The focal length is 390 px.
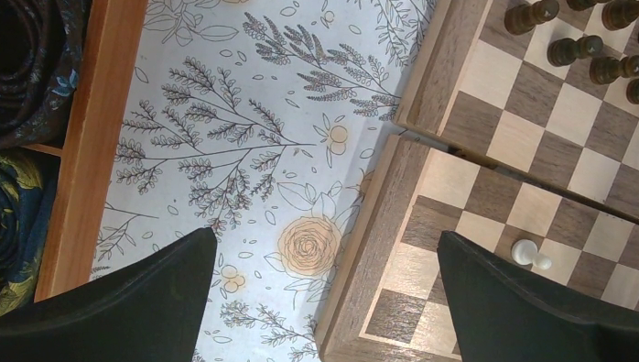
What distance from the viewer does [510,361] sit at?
88 millimetres

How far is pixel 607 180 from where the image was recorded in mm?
241

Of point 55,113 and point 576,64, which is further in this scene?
point 576,64

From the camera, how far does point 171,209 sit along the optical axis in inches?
9.11

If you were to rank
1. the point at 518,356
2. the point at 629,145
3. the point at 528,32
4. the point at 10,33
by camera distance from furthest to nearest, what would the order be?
the point at 629,145
the point at 528,32
the point at 10,33
the point at 518,356

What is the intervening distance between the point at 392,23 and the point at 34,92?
182 mm

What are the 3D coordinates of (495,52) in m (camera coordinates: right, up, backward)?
(0.099, 0.072, -0.218)

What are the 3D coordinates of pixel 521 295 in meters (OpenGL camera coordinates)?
(0.044, -0.025, -0.084)

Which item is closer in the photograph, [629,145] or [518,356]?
[518,356]

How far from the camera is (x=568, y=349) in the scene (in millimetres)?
67

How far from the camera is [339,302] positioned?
0.23 metres

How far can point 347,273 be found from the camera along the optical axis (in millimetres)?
231

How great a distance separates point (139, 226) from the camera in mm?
230

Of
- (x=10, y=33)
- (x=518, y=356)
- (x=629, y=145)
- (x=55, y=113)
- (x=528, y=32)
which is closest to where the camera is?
(x=518, y=356)

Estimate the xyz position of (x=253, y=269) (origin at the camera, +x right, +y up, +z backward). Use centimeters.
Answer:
(-4.1, -5.5, -24.4)

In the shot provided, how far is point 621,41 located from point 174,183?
0.28 meters

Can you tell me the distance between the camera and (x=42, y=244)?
0.551ft

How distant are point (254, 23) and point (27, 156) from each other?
5.03 inches

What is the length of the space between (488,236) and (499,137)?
6.0 cm

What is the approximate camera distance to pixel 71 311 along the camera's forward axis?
2.95 inches

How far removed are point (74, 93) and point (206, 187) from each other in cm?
8.3

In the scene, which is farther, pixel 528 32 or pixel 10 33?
pixel 528 32

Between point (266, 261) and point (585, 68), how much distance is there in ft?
0.74
